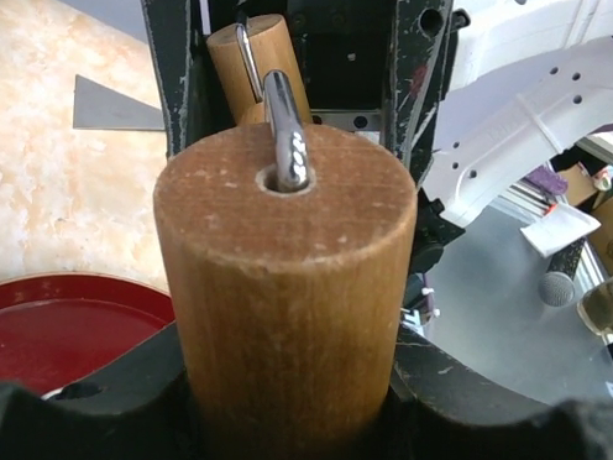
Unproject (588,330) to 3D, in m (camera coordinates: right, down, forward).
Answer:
(0.439, 0.157, 0.842)

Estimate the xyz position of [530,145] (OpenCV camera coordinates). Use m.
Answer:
(0.192, -0.073, 0.462)

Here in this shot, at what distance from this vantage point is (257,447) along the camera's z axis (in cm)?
7.4

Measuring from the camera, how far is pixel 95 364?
15.76 inches

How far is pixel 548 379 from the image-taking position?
706 mm

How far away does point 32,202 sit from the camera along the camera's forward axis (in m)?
0.46

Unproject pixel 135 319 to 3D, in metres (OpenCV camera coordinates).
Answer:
(-0.143, 0.074, 0.440)

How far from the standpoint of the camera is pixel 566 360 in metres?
0.76

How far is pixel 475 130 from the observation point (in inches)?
19.57

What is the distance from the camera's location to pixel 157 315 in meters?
0.45

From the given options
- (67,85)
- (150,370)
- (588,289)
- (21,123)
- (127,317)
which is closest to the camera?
(150,370)

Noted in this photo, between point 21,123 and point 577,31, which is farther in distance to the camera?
point 21,123

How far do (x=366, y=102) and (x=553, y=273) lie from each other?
691 mm

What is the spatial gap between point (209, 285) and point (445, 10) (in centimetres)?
15.2

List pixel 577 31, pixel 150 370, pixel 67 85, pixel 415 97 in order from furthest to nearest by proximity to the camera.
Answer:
pixel 67 85
pixel 577 31
pixel 415 97
pixel 150 370

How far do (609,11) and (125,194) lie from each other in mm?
423

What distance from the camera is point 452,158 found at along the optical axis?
1.645 ft

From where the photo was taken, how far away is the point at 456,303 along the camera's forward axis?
2.295 ft

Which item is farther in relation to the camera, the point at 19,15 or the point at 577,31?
the point at 19,15

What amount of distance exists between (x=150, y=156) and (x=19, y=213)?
0.16 meters

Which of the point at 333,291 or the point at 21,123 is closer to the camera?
the point at 333,291

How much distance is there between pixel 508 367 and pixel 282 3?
0.59 meters

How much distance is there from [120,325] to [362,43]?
317 millimetres
